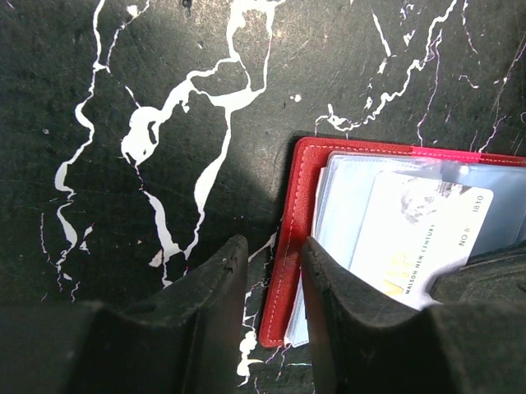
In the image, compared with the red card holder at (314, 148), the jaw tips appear lower.
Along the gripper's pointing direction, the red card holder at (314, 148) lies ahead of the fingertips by 24 millimetres.
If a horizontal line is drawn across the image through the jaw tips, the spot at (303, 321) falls below it.
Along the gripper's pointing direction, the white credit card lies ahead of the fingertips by 15 millimetres.
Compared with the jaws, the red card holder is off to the right.
